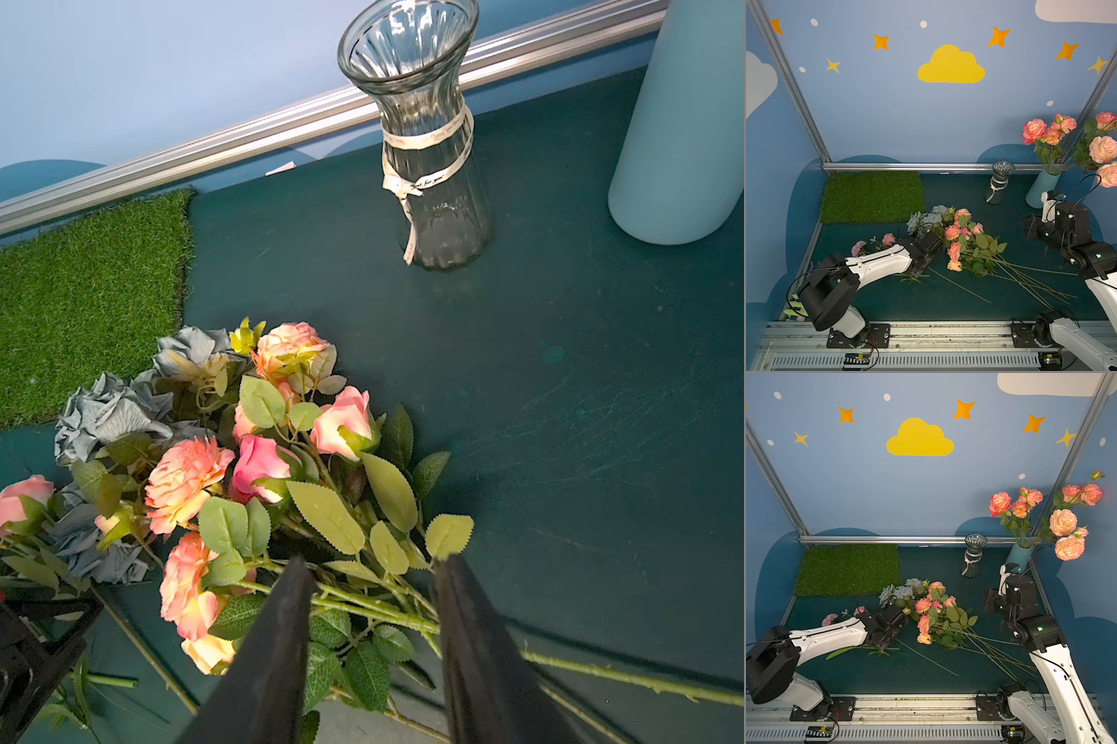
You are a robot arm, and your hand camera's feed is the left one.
The distance from the fingertips to the light-blue vase located at (699, 129) is 364 mm.
